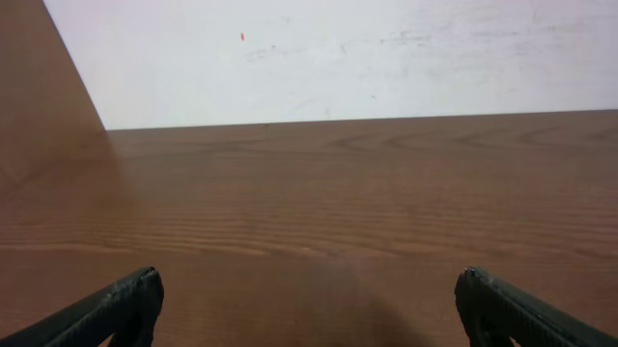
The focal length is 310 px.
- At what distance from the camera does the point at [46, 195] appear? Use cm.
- Approximately 47.0 cm
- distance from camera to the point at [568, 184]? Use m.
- Approximately 0.379 m
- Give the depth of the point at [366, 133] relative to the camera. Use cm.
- Approximately 54.7 cm
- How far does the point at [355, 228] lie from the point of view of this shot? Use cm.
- Approximately 35.0 cm
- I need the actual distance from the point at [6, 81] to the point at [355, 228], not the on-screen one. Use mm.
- Approximately 600 mm
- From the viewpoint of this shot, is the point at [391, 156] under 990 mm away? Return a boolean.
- True
